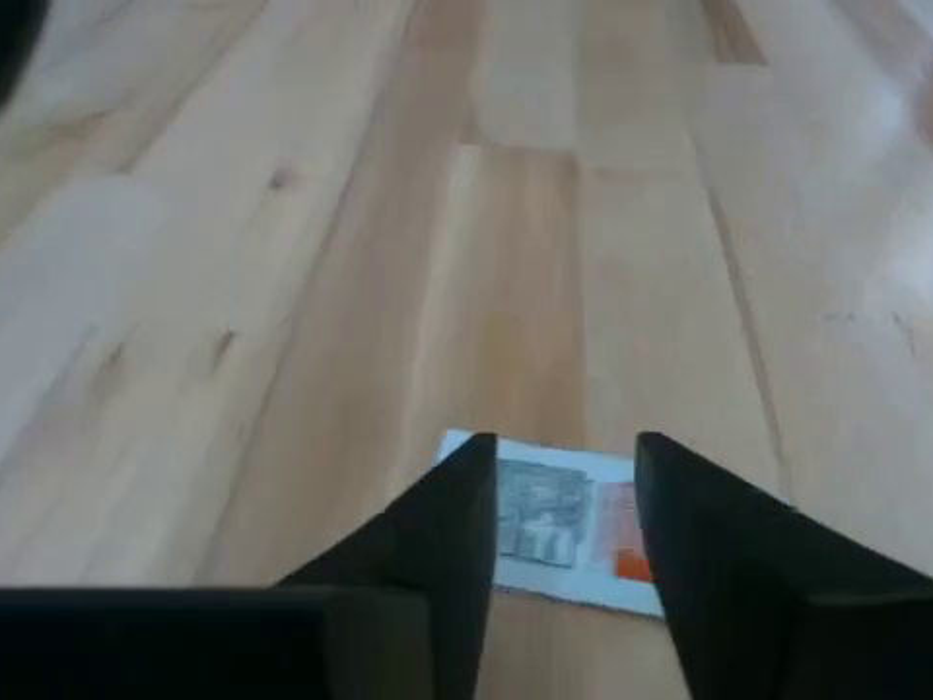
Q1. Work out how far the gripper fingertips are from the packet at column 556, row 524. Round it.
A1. Around 3 cm to the packet at column 556, row 524.

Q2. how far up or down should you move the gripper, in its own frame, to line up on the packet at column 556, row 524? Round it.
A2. You'd move 2 cm down.

